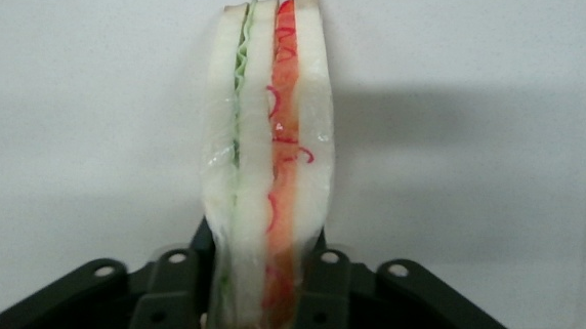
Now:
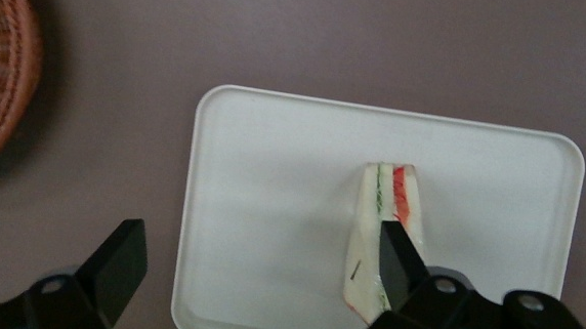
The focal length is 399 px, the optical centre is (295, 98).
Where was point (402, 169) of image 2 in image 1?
[291, 2]
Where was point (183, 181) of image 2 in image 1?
out of view
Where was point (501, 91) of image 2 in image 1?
out of view
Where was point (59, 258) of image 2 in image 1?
out of view
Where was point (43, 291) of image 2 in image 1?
on the gripper
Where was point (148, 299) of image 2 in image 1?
out of view
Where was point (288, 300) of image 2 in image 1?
hidden
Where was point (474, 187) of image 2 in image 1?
[442, 10]
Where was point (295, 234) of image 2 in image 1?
[131, 168]
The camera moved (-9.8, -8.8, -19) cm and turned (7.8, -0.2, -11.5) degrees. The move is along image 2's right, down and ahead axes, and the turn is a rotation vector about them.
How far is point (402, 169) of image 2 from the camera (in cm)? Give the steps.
In image 1: (291, 2)
Lens distortion: small
Corrected for the turn = (291, 2) rotated by (-7.8, 0.2, 11.5) degrees = (306, 59)
Shift in y = 59 − 169 = -110 px
Pixels from centre = 59 − 98 = -39 px
Depth = (focal length × move down − pixels from centre × move ahead) / shift = (399 × (-8.8) − (-39) × (-19)) / (-110) = (-3511.2 − 741) / (-110) = -4252.2 / (-110) = 38.7 cm
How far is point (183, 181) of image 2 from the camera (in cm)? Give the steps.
In image 1: out of view, so can't triangulate
Depth by eye ≈ 40.7 cm
